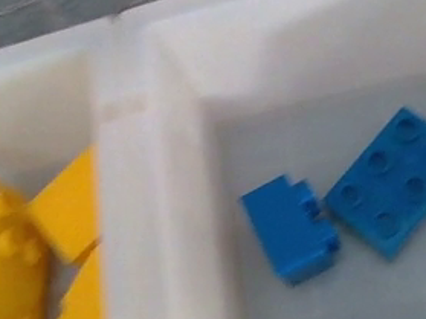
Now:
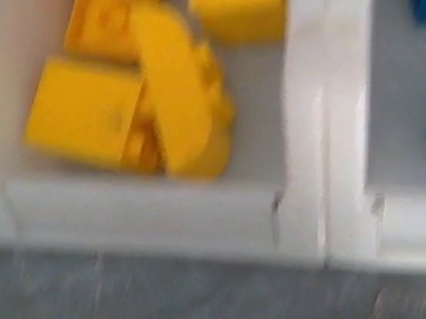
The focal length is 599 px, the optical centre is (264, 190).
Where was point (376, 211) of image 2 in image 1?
out of view
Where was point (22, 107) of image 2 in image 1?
out of view
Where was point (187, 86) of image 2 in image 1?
out of view
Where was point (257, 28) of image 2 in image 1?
out of view
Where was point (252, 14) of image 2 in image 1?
out of view
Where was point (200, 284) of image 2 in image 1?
out of view
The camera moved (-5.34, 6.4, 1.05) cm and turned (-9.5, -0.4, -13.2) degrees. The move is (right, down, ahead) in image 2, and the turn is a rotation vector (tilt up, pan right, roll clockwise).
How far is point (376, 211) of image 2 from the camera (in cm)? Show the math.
Same point in image 1: out of view, so can't triangulate
Depth by eye ≈ 17.2 cm
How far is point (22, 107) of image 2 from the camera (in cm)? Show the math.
Same point in image 1: out of view, so can't triangulate
Depth by eye ≈ 21.0 cm
